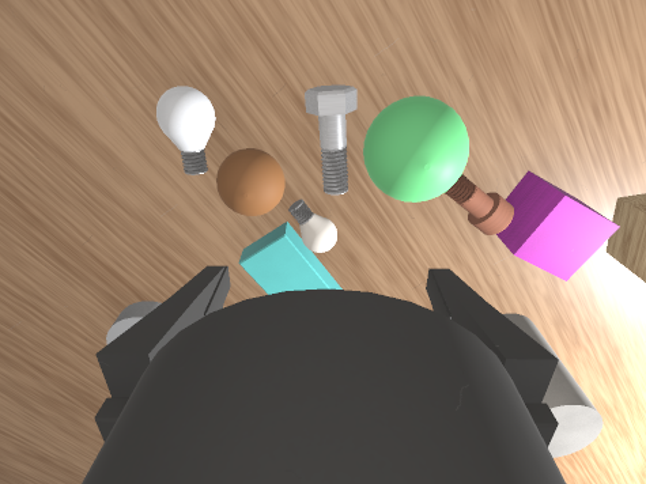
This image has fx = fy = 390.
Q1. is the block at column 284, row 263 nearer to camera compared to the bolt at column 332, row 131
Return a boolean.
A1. false

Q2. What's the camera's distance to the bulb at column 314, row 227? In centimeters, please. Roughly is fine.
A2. 24 cm

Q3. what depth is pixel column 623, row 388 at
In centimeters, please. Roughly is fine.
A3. 35 cm

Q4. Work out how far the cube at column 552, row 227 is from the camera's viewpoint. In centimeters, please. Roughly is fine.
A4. 22 cm

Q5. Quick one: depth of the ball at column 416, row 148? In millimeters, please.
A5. 186 mm

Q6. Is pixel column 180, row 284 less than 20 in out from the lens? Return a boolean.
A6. true

